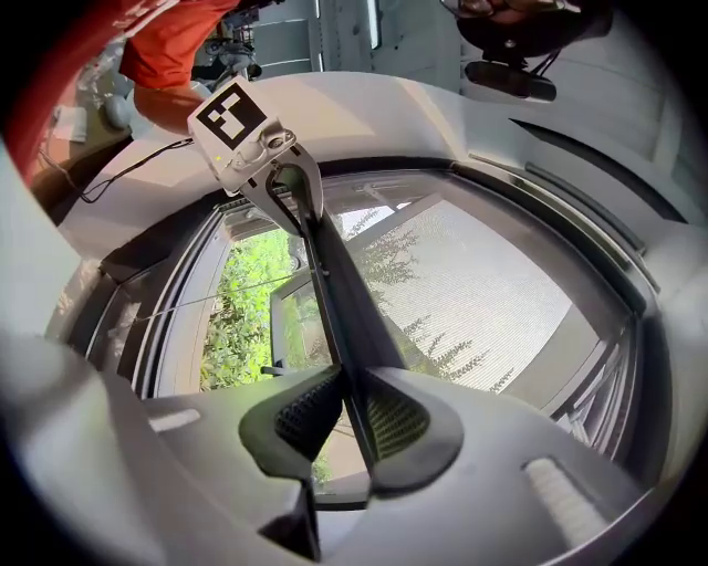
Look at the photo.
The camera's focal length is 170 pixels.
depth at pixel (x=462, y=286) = 365 mm
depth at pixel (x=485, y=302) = 325 mm
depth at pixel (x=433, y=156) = 454 mm
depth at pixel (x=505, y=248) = 352 mm
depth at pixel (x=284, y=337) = 524 mm
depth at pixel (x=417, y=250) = 474 mm
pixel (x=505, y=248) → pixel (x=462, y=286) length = 172 mm
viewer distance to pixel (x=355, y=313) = 129 mm
